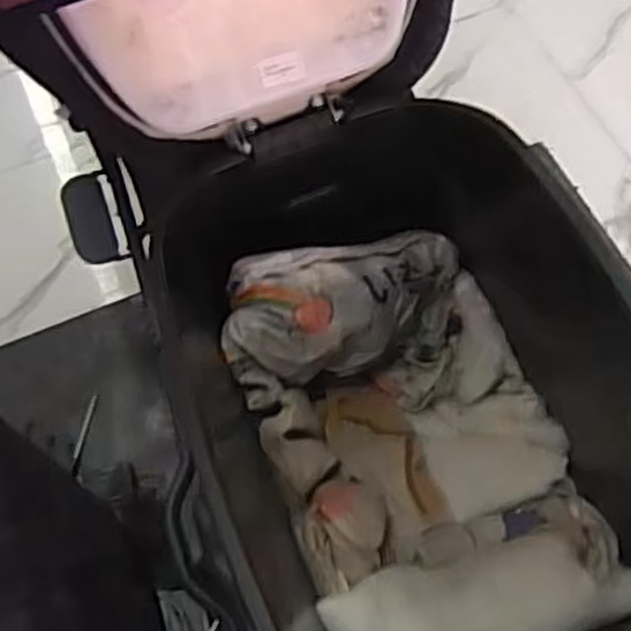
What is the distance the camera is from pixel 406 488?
74.9cm

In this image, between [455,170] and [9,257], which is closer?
[455,170]

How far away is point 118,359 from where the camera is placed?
161.9cm

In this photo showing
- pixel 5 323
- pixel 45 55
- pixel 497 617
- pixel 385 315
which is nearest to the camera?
pixel 497 617

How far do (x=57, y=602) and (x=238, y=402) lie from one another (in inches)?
14.42

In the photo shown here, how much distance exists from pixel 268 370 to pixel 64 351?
996 mm

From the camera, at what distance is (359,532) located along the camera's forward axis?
2.272 ft

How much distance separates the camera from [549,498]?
734mm

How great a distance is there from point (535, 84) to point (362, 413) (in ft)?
4.602

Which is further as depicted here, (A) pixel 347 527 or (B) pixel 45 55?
(B) pixel 45 55

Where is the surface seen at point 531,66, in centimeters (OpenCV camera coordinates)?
(51.9, -59.9, 196.6)

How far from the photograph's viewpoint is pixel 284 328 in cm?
71.7

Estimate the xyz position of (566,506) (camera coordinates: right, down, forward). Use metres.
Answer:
(0.219, 0.167, 0.722)

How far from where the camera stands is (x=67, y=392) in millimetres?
1592

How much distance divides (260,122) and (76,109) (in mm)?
705

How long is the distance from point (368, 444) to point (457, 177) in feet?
0.874

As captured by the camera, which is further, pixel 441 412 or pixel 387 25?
pixel 441 412

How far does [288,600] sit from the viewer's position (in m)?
0.672

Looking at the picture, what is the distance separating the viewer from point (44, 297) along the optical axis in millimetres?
1695

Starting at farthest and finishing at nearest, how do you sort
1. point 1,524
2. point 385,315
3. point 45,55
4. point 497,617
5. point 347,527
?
point 45,55
point 385,315
point 347,527
point 497,617
point 1,524

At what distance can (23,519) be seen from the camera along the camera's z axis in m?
0.376

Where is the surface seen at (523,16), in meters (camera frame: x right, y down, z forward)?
(0.511, -0.735, 2.010)

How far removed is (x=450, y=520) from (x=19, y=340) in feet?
3.785
